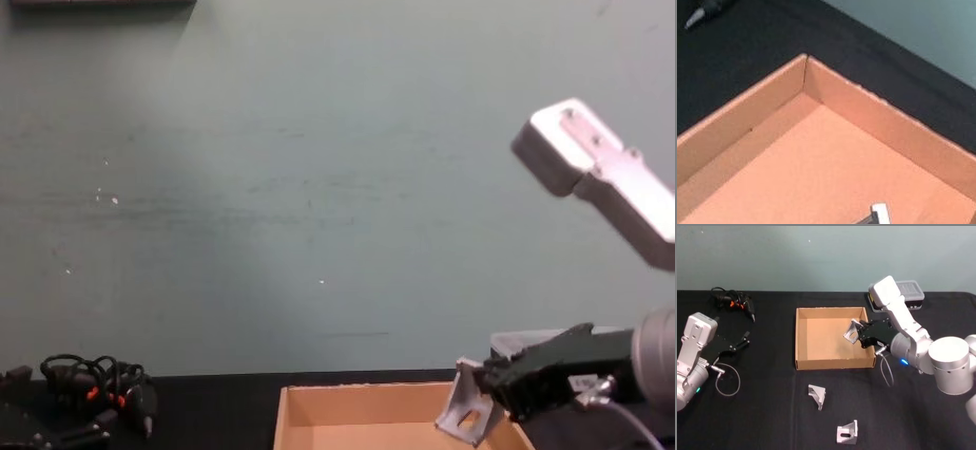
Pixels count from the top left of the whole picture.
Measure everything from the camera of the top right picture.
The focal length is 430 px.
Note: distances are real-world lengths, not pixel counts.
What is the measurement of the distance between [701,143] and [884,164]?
0.142 m

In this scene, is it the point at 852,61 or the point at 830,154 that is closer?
the point at 830,154

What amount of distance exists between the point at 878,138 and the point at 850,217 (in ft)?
0.270

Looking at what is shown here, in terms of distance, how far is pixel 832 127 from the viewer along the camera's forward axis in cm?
36.3

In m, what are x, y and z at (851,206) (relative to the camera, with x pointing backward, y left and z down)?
(-0.312, -0.019, 0.069)

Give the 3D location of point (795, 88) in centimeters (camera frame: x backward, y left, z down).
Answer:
(-37.5, 2.6, -2.0)

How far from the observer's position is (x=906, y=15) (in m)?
0.765

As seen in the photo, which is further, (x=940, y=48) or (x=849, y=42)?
(x=940, y=48)

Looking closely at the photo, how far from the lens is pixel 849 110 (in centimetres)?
36.5

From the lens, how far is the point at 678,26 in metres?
0.423

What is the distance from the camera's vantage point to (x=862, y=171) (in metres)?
0.335

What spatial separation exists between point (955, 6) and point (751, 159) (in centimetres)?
50.4

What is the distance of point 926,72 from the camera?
0.439 metres

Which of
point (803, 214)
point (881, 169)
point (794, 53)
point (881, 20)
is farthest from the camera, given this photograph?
point (881, 20)

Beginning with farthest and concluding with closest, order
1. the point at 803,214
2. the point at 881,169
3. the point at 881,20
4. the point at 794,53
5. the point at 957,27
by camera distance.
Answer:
the point at 881,20
the point at 957,27
the point at 794,53
the point at 881,169
the point at 803,214

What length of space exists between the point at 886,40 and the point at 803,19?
94mm

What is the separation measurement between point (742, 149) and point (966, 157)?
0.172 meters

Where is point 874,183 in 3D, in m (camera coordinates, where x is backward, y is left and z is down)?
(-0.330, -0.038, 0.056)

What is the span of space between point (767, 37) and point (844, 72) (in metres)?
0.087

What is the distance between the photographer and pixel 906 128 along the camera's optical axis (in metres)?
0.337

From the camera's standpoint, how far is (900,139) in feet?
1.140

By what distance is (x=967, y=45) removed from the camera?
2.346ft

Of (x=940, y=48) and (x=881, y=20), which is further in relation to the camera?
(x=881, y=20)
